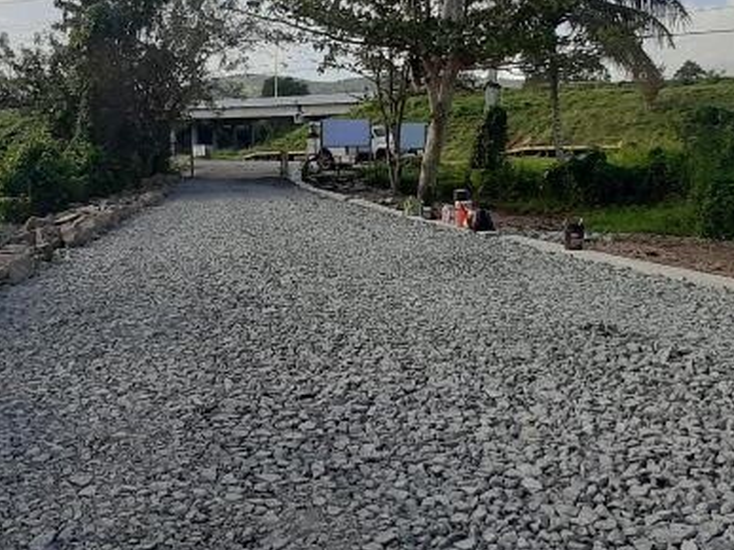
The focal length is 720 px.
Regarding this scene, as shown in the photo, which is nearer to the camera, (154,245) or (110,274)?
(110,274)

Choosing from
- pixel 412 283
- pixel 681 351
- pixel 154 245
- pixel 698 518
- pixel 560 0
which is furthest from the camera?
pixel 560 0

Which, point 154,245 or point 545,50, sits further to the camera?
point 545,50

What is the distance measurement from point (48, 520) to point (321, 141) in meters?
34.6

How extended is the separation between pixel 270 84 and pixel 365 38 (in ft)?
188

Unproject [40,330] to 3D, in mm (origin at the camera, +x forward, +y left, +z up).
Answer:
(6261, 2988, -513)

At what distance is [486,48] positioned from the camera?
15.3 meters

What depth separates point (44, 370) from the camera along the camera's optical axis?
5170 mm

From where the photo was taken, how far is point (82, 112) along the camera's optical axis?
2193 centimetres

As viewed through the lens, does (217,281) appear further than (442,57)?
No

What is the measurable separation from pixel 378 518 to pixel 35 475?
5.78ft

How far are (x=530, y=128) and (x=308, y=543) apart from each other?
44844 mm

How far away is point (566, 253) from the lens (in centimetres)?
1110

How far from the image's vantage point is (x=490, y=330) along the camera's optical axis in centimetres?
658

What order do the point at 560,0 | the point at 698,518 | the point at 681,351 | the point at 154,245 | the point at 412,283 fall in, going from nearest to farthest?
the point at 698,518 → the point at 681,351 → the point at 412,283 → the point at 154,245 → the point at 560,0

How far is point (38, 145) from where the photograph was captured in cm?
1773

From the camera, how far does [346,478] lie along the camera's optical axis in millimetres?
3657

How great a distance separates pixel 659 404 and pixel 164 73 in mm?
22855

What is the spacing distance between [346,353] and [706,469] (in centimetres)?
265

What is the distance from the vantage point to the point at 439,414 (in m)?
4.55

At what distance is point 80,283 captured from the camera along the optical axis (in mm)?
8415

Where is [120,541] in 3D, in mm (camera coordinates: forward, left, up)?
(2961, 1053, -1135)

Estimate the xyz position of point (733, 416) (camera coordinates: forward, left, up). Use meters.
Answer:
(4.69, -2.14, -0.84)
